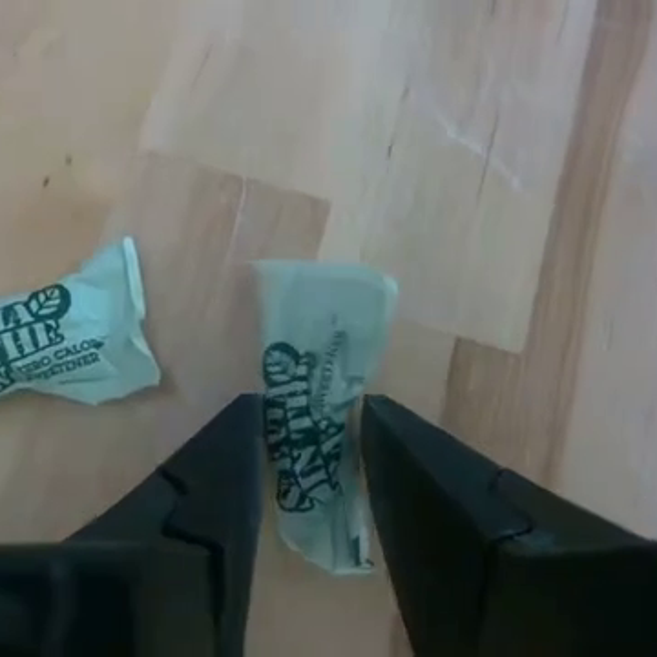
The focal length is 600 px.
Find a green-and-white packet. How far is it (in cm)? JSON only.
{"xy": [327, 302], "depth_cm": 10.9}
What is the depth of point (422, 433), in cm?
8.8
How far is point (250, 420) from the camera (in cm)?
9.4
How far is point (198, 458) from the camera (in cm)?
7.8
